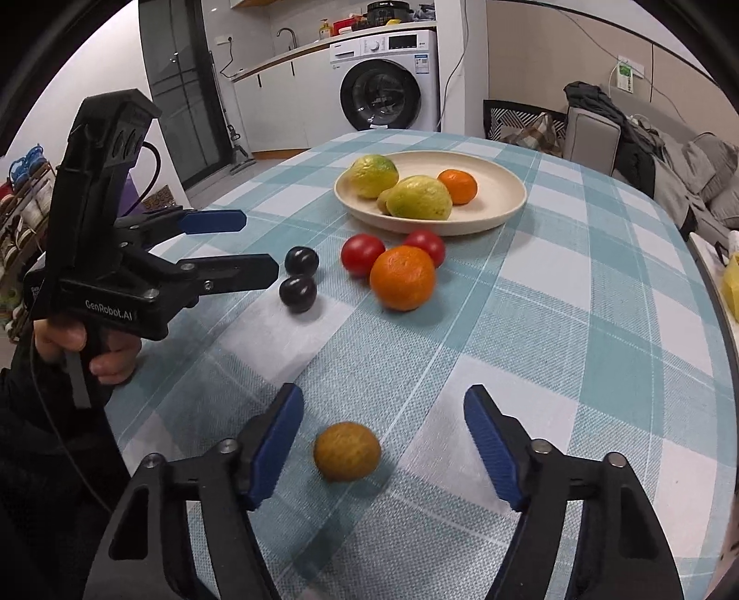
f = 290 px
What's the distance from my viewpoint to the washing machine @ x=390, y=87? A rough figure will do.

That's 121 cm.

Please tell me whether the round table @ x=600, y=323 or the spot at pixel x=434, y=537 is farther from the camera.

I think the round table @ x=600, y=323.

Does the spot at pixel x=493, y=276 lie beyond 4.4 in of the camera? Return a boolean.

true

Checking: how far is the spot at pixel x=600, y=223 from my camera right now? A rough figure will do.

25 cm.

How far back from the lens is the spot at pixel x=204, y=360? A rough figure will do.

I'd say 17 cm.

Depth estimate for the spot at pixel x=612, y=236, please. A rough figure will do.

Somewhere near 23 cm.

